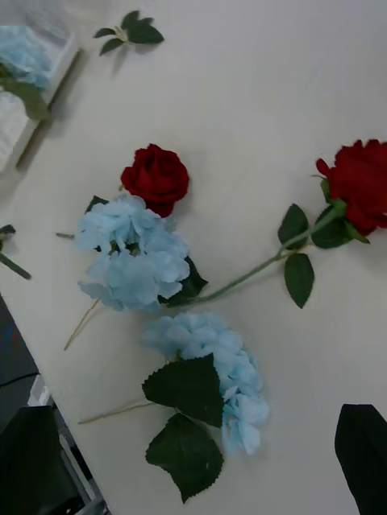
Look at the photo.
**Question:** camera frame is x right, y down, z forward. where is the rose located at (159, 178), in centimetres?
**Answer:** (-4.0, -10.6, 41.7)

**Question:** xyz of the bloom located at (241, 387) relative to the camera, in centimetres, axes x right, y down, z forward.
**Answer:** (5.3, 13.1, 32.0)

